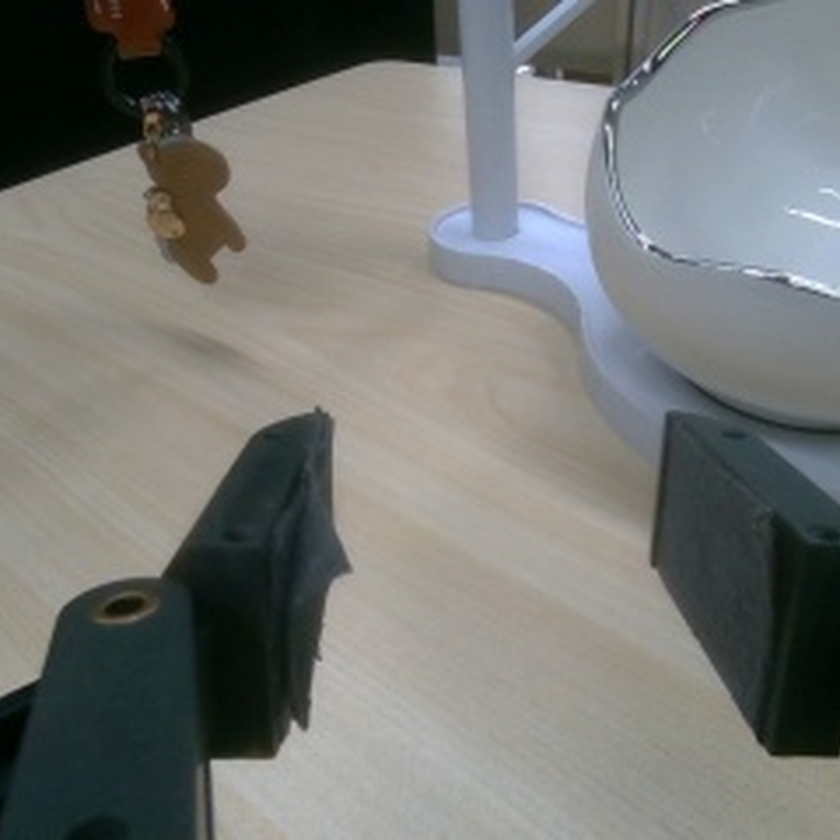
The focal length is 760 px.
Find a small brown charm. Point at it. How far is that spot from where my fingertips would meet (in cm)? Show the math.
Where the fingertips would meet: at (485, 463), depth ~ 11.2 cm
Small brown charm: at (194, 225), depth ~ 26.4 cm
Forward = object depth - fingertip depth = 26.4 - 11.2 = 15.2 cm
Right of the fingertips ~ -8.9 cm
Down from the fingertips ~ -7.4 cm
Straight-line distance = sqrt(forward**2 + right**2 + down**2) = sqrt(15.2**2 + (-8.9)**2 + (-7.4)**2) = 19.1 cm
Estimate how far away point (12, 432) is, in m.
0.27
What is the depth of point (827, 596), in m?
0.07
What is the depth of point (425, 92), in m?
0.55
